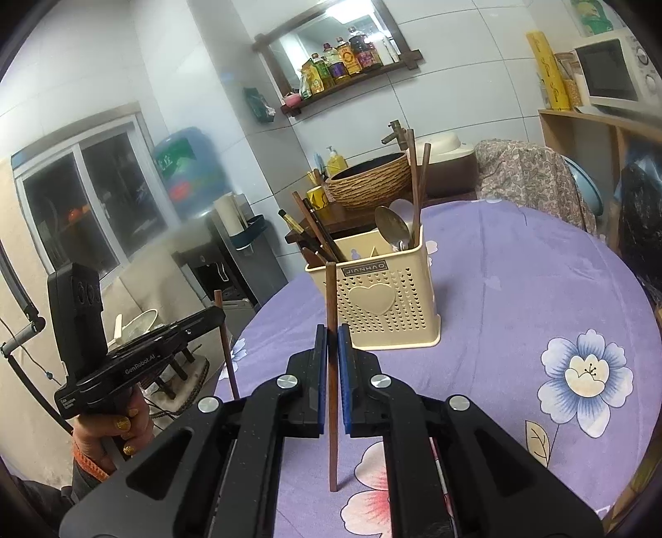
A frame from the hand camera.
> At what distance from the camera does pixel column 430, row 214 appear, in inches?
~24.3 in
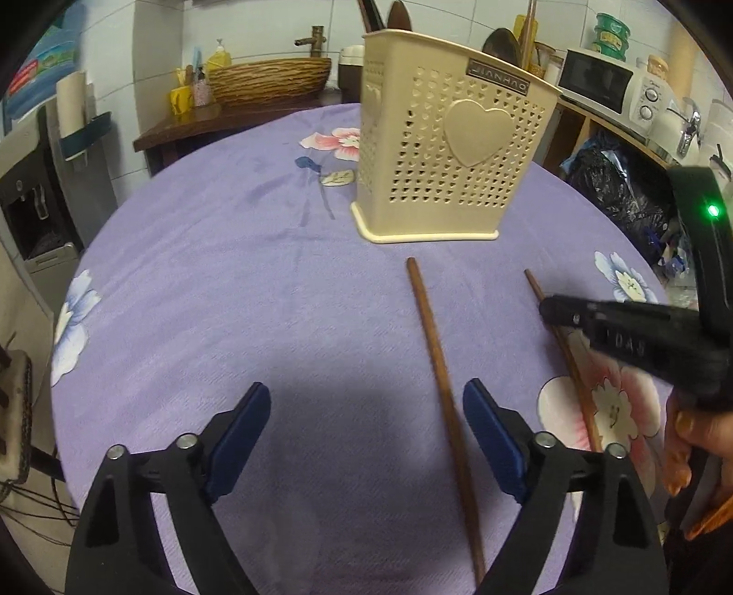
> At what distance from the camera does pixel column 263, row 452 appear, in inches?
~4.3 in
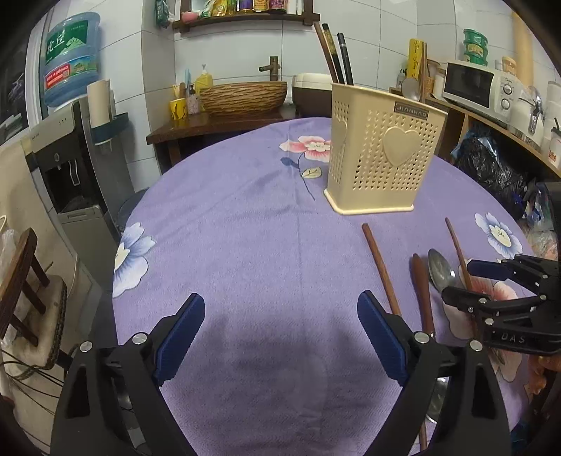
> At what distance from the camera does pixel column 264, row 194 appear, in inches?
~11.5 in
